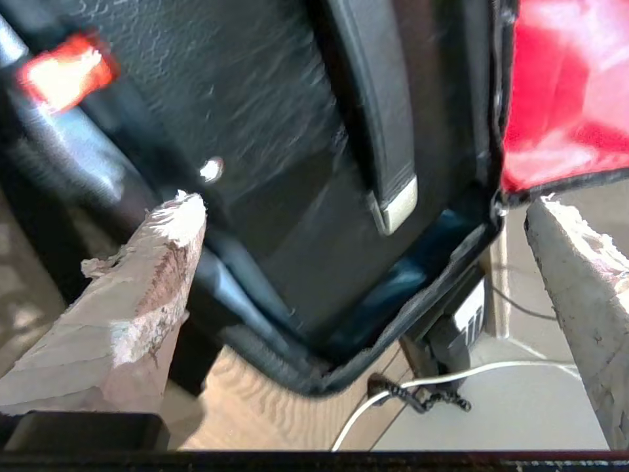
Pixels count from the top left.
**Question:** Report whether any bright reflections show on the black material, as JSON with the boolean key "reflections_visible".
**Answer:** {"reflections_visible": true}

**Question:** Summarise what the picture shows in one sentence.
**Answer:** Two worn, pale-wrapped gripper fingers reach in front of a black bag or case with a strap, with a bright red panel at the upper right and a white cable below.

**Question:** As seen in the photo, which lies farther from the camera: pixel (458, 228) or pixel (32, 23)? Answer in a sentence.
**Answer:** Of pixel (458, 228) and pixel (32, 23), the one farther from the camera is pixel (458, 228).

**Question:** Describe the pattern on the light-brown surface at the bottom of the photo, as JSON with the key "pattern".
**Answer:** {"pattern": "wood grain"}

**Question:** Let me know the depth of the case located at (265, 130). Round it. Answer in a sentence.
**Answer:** Measured from the camera, the case located at (265, 130) is 7 inches away.

